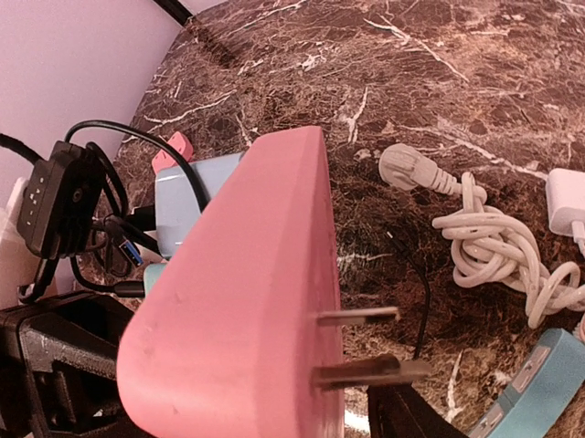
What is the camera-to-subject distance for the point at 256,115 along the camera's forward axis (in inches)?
14.63

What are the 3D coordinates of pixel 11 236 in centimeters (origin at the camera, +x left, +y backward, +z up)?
(12.7, -10.8, -0.8)

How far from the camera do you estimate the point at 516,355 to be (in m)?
0.168

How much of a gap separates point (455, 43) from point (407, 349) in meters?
0.306

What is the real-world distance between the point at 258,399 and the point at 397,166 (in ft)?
0.615

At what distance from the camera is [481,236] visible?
17.1cm

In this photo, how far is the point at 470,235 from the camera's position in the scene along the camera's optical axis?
0.173 meters

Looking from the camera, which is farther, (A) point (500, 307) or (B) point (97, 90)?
(B) point (97, 90)

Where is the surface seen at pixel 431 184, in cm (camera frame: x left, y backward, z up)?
(-9.9, -19.3, 2.3)

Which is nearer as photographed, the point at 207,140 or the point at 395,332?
the point at 395,332

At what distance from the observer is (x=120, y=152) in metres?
0.541

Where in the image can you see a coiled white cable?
[494, 246]

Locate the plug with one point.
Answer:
[247,274]

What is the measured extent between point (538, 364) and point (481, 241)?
0.293ft

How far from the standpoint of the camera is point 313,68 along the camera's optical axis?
0.350m

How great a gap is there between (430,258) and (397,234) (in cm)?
3.5

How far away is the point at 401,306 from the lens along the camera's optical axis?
0.738ft

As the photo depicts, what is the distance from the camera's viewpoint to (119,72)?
563mm

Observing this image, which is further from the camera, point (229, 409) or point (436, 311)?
point (436, 311)
